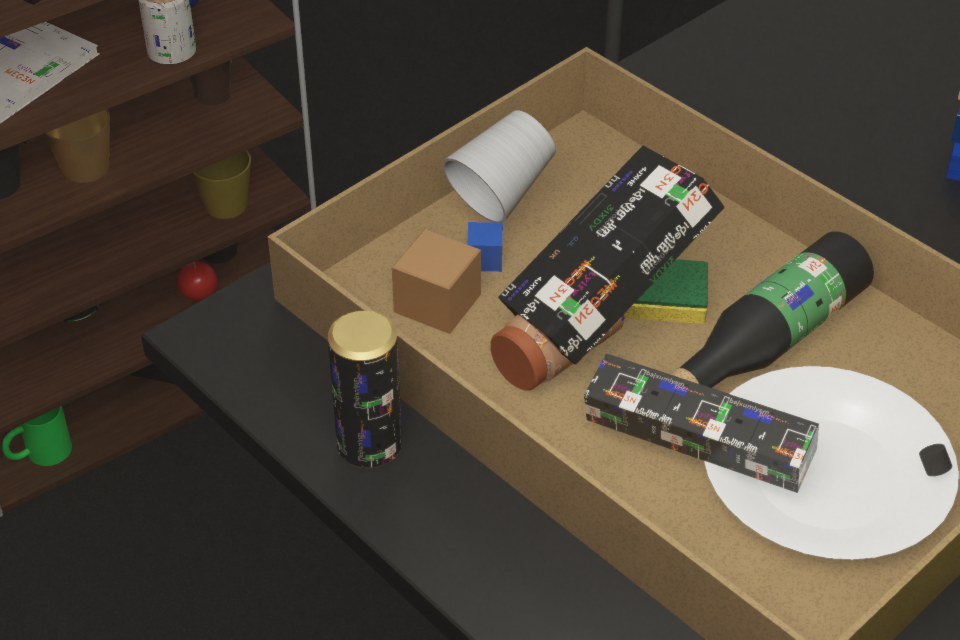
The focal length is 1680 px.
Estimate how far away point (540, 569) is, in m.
1.292
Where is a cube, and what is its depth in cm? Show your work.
Position in the image: (436, 281)
Opposite edges: (420, 322), (452, 239)
Apparent span = √((452 - 420)² + (322 - 239)²) = 89 px
Real span ≈ 7.8 cm
Distance = focal length · real span / apparent span = 1680 · 7.8 / 89 = 147.2 cm
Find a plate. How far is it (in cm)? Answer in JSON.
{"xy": [848, 469], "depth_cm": 135.5}
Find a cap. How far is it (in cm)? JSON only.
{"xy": [935, 460], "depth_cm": 131.8}
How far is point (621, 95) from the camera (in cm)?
163.8
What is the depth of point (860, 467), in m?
1.356
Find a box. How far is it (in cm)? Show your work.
Position in the image: (702, 422)
Opposite edges: (589, 385), (811, 459)
Apparent span = √((811 - 589)² + (459 - 385)²) = 234 px
Real span ≈ 18.4 cm
Distance = focal length · real span / apparent span = 1680 · 18.4 / 234 = 132.1 cm
